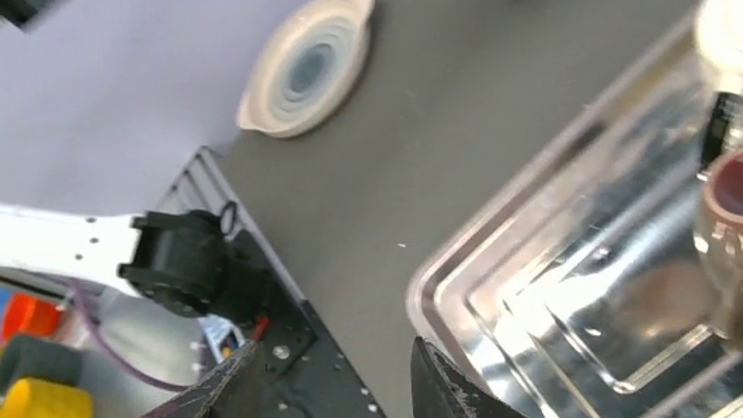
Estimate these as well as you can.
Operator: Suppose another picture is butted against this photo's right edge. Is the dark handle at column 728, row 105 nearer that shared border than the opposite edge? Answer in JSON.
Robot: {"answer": "yes"}
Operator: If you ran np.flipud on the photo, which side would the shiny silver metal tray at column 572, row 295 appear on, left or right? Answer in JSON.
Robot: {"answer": "right"}
